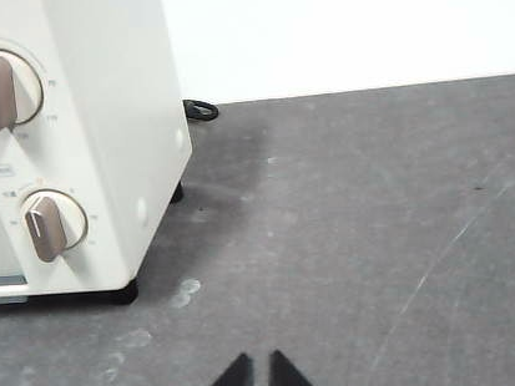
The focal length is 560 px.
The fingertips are 130 millimetres off the work surface.
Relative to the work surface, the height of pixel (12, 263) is 49 millimetres.
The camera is 218 millimetres above the work surface.
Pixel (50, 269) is 46 millimetres above the work surface.
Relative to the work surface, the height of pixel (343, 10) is 96 millimetres.
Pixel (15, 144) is 124 millimetres above the work surface.
